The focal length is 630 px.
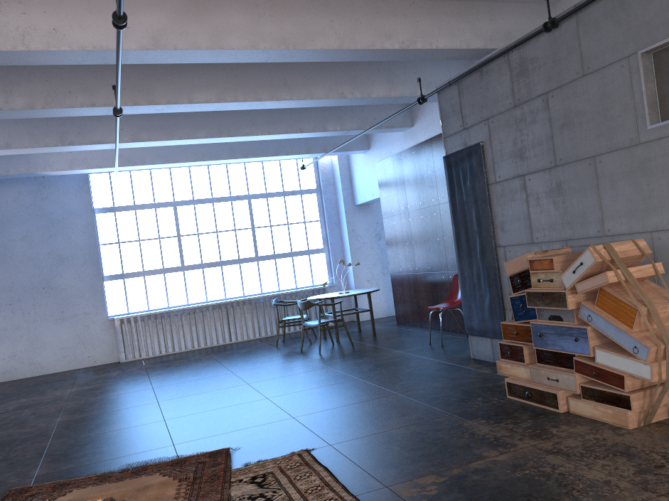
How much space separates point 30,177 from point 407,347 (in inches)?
307

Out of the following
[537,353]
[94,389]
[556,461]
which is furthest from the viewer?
[94,389]

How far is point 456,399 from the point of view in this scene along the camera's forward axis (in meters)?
5.78

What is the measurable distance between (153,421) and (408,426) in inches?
116

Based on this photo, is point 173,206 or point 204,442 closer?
point 204,442

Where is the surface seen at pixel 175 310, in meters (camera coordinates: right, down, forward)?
(-3.10, 1.17, 12.47)

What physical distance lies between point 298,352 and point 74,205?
5418mm

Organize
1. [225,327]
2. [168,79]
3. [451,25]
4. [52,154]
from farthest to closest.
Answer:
[225,327] > [52,154] > [168,79] > [451,25]

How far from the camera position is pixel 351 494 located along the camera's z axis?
3809mm

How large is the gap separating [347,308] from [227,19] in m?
8.83

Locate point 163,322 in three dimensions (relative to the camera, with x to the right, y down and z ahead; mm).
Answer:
(-3320, 1402, 12418)

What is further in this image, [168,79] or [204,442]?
[168,79]

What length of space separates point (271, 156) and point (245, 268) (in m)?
2.67

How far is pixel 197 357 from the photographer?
11.3m

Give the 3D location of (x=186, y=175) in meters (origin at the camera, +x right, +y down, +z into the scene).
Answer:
(-3.02, -1.52, 13.02)

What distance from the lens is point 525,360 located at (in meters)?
5.50

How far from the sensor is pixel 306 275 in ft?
45.0

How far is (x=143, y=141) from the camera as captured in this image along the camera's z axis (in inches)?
363

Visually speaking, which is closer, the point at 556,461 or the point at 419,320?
the point at 556,461

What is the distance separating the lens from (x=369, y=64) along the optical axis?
27.1 ft

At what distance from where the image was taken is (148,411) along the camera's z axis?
7.21 m

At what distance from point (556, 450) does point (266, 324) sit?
30.8 feet

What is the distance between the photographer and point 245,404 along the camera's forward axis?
6855 mm
